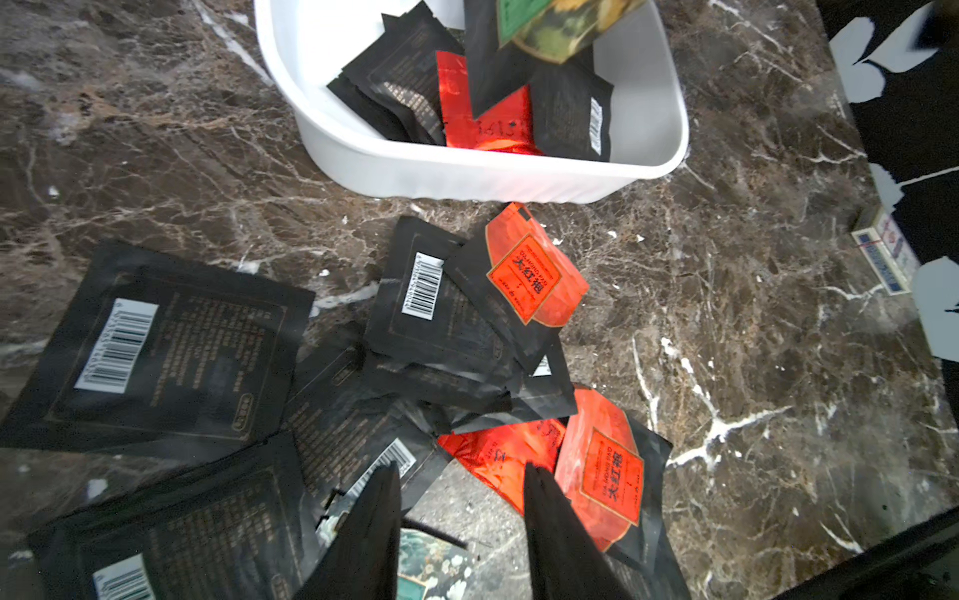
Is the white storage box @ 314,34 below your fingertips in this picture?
No.

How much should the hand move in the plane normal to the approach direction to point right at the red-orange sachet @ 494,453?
Right 1.2 cm, down 6.3 cm.

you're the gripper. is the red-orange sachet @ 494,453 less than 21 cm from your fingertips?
Yes.

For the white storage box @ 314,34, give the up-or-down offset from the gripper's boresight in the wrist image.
Up 12.5 cm.

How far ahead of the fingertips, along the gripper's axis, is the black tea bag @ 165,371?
5.1 cm.

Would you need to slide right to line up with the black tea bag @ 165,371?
No.

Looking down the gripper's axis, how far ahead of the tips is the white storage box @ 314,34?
17.9 cm.

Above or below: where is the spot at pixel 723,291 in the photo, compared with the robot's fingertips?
Above.

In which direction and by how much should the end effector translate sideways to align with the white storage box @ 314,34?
Left 9.2 cm.

